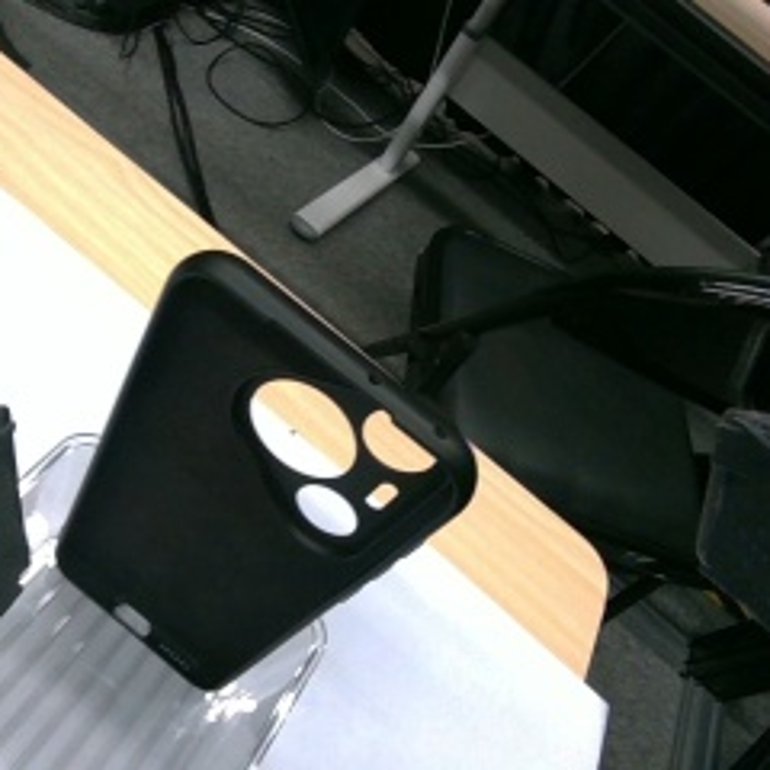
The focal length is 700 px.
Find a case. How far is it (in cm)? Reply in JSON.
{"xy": [219, 537], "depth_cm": 19.7}
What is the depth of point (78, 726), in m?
0.236
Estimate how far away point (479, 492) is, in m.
0.392
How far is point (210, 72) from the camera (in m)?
1.642
